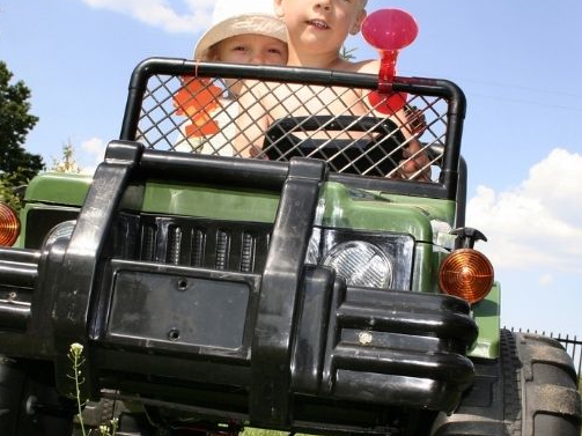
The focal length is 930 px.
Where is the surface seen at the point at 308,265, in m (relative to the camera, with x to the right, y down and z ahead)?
(0.04, 0.12, 2.26)

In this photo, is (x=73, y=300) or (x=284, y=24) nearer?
(x=73, y=300)

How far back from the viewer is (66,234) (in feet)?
8.06

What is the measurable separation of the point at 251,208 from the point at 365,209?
321 millimetres

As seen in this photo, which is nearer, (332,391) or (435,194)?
(332,391)

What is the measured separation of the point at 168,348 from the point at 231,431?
1239mm

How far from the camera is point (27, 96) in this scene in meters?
46.1

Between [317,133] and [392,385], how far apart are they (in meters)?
1.47

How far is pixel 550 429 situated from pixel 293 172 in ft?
3.27

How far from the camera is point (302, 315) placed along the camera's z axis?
2.19m

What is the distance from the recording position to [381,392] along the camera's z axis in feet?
7.15

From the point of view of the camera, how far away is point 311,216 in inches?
93.1

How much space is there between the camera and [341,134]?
11.3 ft

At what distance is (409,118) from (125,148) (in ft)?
4.14

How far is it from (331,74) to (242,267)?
93 cm

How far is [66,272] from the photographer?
2.28 m

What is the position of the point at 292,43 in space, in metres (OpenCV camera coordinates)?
(0.01, -0.77, 4.13)

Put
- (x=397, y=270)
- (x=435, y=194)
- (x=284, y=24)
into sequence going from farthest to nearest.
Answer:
(x=284, y=24) > (x=435, y=194) > (x=397, y=270)

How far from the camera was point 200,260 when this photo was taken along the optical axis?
2706 mm

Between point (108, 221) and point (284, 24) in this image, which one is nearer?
point (108, 221)

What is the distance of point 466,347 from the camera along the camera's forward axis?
2.33m

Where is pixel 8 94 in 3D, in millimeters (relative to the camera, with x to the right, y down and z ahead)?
(-13590, -5952, 45339)

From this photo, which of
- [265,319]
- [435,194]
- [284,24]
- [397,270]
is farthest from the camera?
[284,24]
